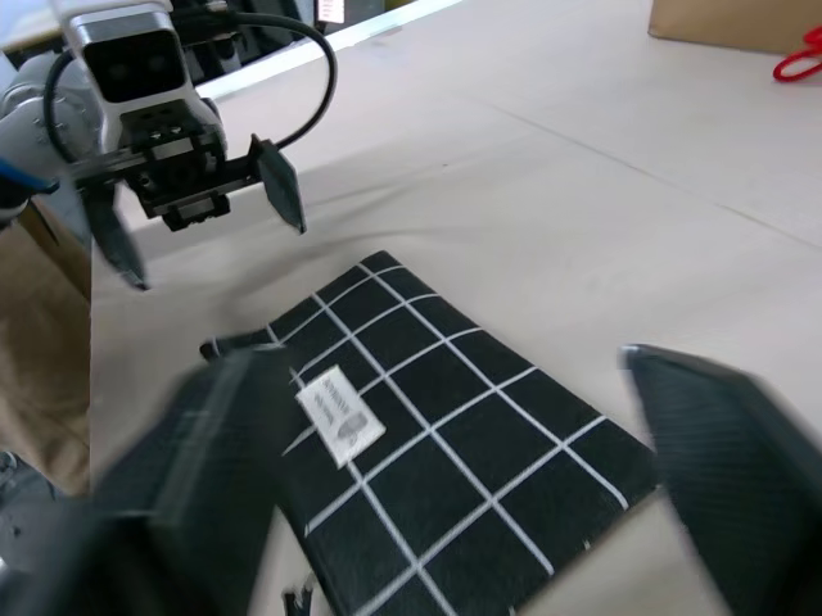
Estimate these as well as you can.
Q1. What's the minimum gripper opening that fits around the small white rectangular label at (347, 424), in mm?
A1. 24 mm.

